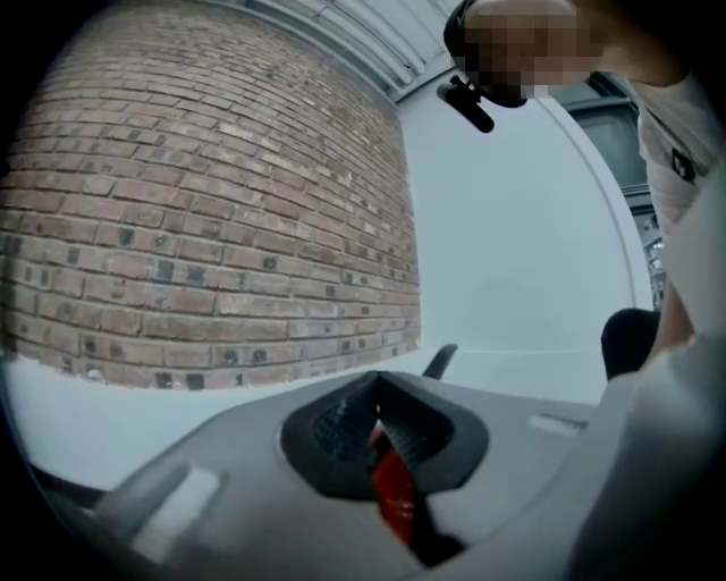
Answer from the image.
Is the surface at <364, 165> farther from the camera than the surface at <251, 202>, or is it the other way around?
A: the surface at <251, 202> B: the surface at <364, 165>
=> B
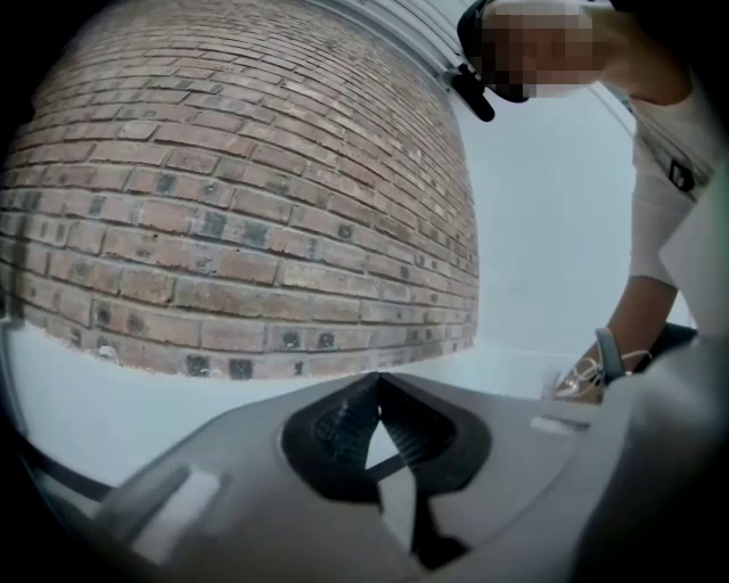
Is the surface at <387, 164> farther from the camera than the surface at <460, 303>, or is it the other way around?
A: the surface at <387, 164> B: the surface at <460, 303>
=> B
